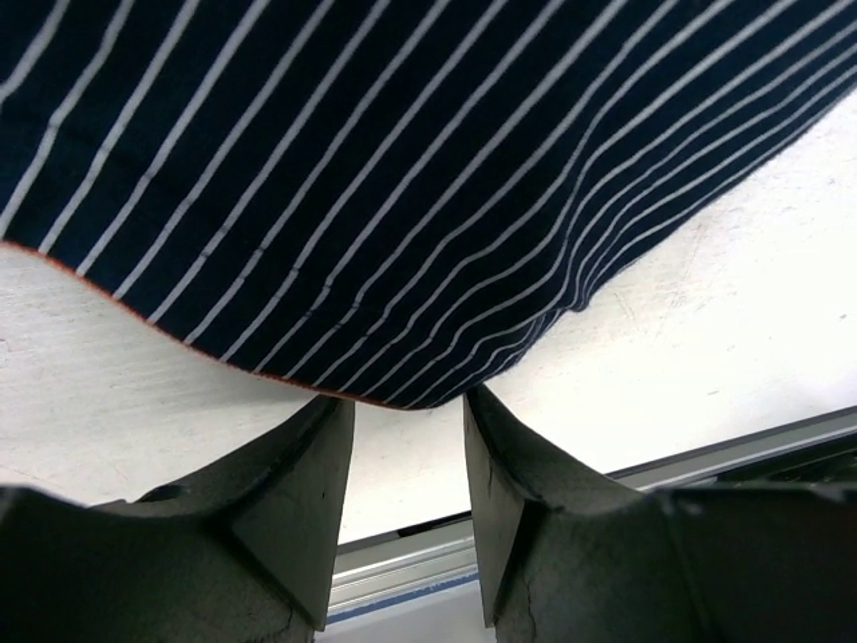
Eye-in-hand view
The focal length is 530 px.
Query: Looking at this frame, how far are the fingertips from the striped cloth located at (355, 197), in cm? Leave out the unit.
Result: 7.1
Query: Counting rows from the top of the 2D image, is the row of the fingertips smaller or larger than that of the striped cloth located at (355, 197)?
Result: larger
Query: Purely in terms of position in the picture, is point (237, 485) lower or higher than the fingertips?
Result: lower
